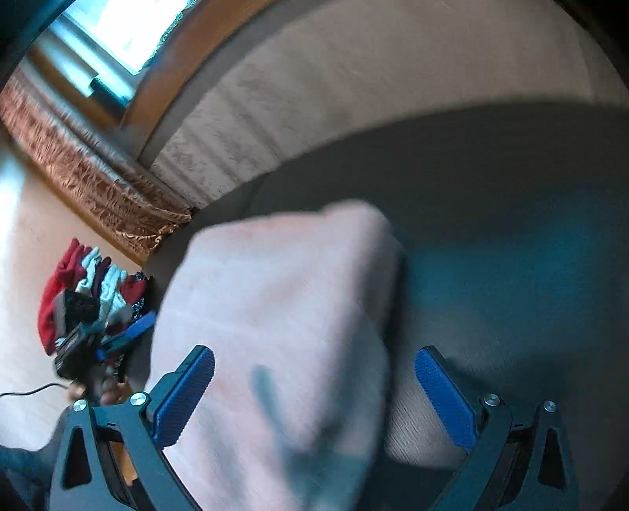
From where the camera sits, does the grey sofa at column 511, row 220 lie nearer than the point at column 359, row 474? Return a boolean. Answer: False
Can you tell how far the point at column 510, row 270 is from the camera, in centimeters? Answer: 13
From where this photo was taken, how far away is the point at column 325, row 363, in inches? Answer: 5
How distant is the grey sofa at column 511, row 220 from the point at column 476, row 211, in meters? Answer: 0.03
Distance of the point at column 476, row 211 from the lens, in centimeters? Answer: 17
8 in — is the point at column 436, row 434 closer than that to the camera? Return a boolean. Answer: True
